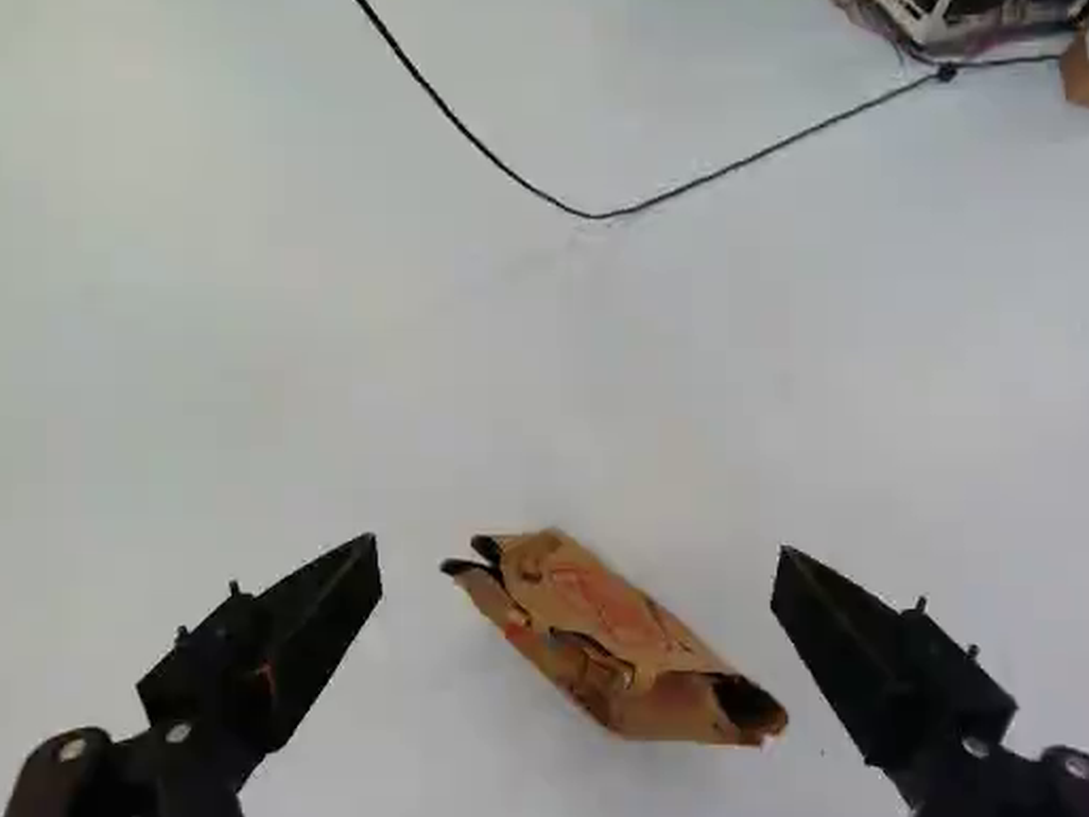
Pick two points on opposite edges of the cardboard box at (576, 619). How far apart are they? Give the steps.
True span ~ 33.1 cm
Edge pixels: (478, 538), (727, 744)
Apparent span = sqrt((727 - 478)**2 + (744 - 538)**2) = 323 px
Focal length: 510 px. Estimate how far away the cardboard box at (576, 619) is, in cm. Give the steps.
Distance from the camera = focal length * true span / apparent span = 510 * 33.1 / 323 = 52.3 cm
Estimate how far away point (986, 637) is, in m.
0.805
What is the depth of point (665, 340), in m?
1.025
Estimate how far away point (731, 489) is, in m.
0.908
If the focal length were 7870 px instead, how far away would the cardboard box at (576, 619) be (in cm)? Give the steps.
Distance from the camera = focal length * true span / apparent span = 7870 * 33.1 / 323 = 806.5 cm
